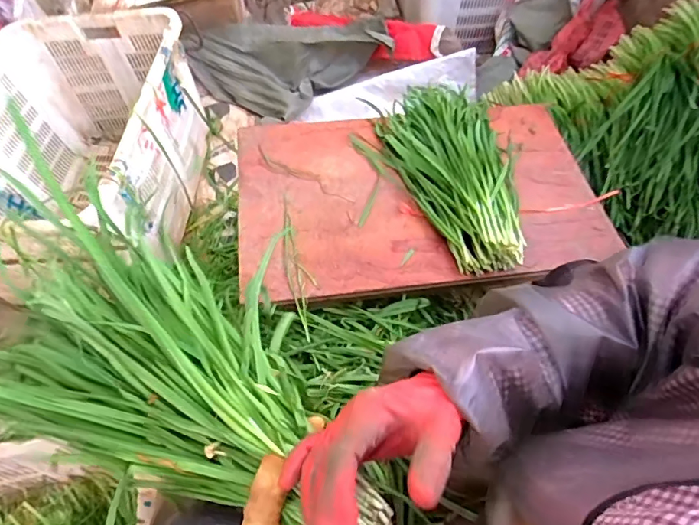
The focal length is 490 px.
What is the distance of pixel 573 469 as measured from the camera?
28.9 centimetres

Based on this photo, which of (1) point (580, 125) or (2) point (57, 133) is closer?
(1) point (580, 125)

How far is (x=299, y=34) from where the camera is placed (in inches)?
57.02

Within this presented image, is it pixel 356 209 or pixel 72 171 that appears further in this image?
pixel 72 171

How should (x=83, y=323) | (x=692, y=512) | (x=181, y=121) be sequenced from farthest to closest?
(x=181, y=121)
(x=83, y=323)
(x=692, y=512)

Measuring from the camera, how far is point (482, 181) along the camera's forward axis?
0.761 m

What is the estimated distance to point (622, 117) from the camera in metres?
1.050

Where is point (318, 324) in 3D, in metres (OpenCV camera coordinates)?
(-0.045, 0.089, 0.706)

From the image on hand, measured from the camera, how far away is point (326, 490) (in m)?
0.284

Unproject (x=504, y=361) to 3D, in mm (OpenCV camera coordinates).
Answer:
(116, 74, 367)

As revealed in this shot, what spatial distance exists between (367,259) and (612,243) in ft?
1.267

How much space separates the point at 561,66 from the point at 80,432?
55.99 inches

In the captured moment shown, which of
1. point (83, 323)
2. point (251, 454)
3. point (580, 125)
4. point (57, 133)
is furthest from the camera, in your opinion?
point (57, 133)

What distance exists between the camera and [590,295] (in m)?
0.408

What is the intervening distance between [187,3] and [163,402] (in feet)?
4.644

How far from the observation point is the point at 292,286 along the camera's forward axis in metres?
0.715

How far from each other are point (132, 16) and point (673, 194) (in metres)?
1.310

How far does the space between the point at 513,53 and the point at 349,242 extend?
108.6 cm

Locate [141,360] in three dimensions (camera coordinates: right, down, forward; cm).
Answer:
(-16.3, 7.6, 38.3)

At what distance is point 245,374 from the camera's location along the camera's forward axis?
1.213 ft

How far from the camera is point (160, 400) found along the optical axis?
1.198 feet

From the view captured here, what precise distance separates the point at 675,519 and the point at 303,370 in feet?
1.718

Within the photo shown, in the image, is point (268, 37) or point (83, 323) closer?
point (83, 323)
